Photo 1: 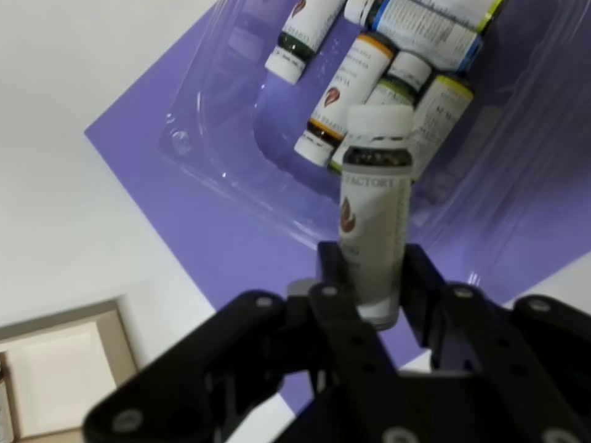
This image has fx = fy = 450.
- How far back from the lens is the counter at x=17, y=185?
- 33.7 centimeters.
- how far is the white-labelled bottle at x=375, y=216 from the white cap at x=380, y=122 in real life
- 3.1 centimeters.
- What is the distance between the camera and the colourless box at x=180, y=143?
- 30.8 centimeters.
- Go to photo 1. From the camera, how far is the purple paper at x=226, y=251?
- 31.2 centimeters.
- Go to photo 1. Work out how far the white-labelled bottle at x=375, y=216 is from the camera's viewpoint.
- 15.2 centimeters.
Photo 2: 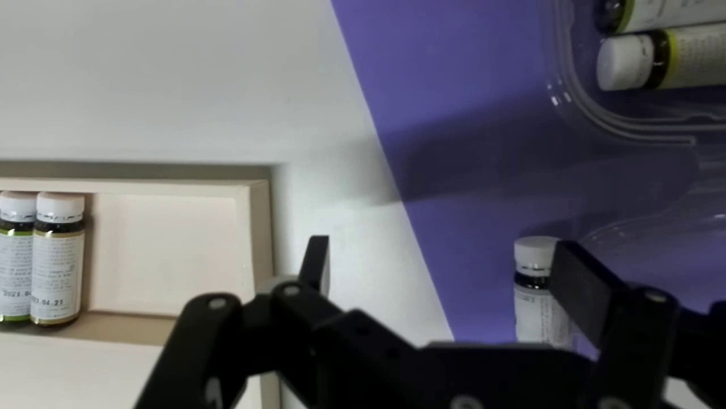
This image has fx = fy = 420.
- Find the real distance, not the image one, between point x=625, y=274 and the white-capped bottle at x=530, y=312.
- 5.4 centimeters.
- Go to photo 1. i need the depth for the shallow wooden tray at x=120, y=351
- 32.7 centimeters.
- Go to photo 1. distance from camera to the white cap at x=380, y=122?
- 14.8 centimeters.
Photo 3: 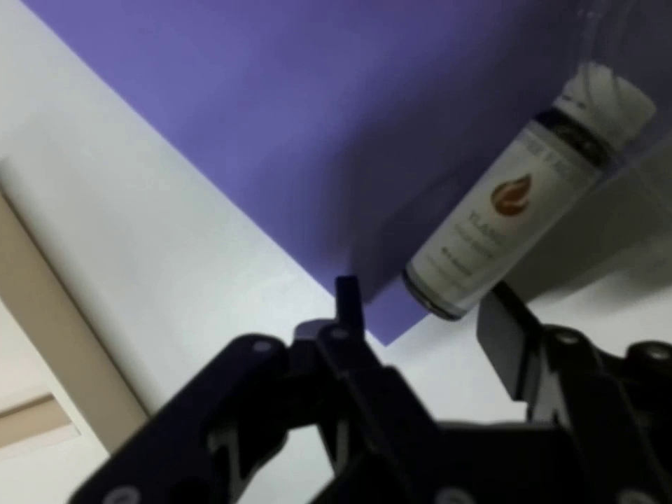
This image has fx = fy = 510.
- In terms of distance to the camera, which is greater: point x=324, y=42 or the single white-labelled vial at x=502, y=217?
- Point x=324, y=42.
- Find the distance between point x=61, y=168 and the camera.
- 18.7 centimeters.
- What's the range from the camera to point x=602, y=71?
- 14.7 centimeters.
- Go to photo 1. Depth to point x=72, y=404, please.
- 35.3 centimeters.
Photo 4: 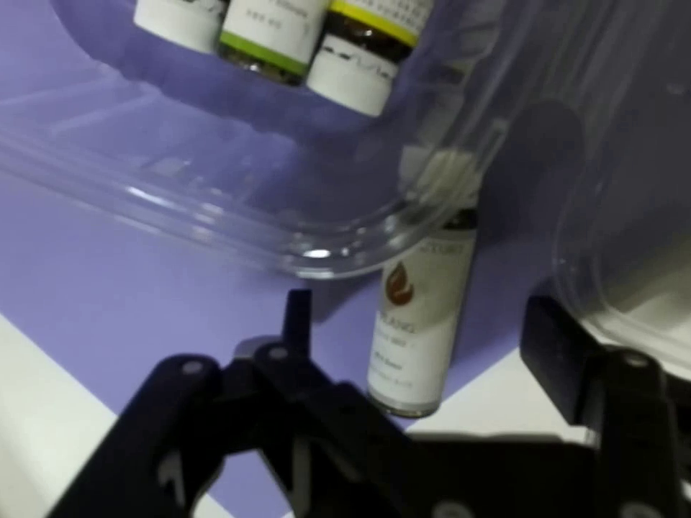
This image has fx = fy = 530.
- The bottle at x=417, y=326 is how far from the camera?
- 16.1 centimeters.
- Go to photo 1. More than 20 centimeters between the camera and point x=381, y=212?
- No.
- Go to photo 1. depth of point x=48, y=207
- 33.5 centimeters.
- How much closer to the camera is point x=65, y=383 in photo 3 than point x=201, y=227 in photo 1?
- 12.4 centimeters.
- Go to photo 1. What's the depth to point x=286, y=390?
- 31.8 centimeters.
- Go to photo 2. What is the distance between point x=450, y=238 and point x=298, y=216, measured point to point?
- 8.3 centimeters.
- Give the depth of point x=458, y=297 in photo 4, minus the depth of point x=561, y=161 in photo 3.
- 3.3 centimeters.
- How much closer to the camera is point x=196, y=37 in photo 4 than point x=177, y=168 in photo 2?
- 9.9 centimeters.
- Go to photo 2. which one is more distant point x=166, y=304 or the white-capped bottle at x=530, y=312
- Point x=166, y=304.
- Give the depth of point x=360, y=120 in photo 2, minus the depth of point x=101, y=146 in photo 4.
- 4.7 centimeters.
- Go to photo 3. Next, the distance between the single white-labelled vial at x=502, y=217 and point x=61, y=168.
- 15.5 centimeters.
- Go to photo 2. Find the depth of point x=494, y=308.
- 22.1 centimeters.
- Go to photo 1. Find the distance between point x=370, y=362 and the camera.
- 9.1 centimeters.
